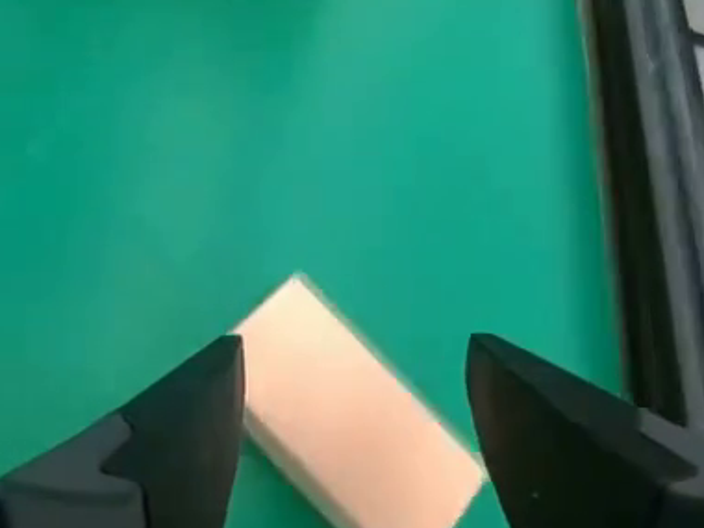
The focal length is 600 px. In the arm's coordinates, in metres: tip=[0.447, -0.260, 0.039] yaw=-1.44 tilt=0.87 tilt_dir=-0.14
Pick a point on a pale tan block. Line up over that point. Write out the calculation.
Pale tan block: pixel (352, 441)
Where the gripper would land: (307, 393)
Offset right in the picture ≈ 0.011 m
Offset up in the picture ≈ -0.009 m
Picture right, in the arm's axes = (cos(yaw), sin(yaw)) = (cos(-1.44), sin(-1.44)) = (0.130, -0.991)
Picture up, in the arm's axes = (-sin(yaw), cos(yaw)) = (0.991, 0.130)
Move = offset right × picture right + offset up × picture up = 0.011 × (0.130, -0.991) + (-0.009) × (0.991, 0.130) = (-0.007, -0.012) m
Goal = tip + move = (0.447, -0.260) + (-0.007, -0.012) = (0.440, -0.272) m
Length of the move = √((-0.007)² + (-0.012)²) = 0.014 m
Lined up before the move (within 0.02 m)? 0.014 < 0.02, so yes
